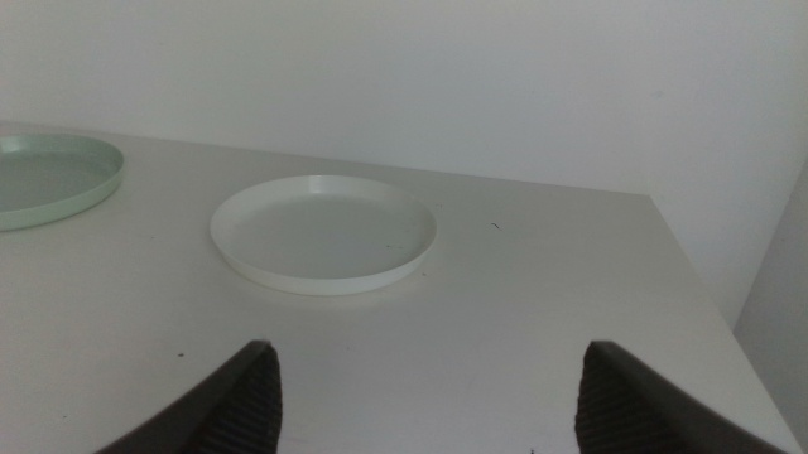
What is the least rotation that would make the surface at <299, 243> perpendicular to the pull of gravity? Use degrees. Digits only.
1
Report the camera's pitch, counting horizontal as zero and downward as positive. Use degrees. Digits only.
28
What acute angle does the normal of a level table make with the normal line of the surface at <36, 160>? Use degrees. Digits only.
3
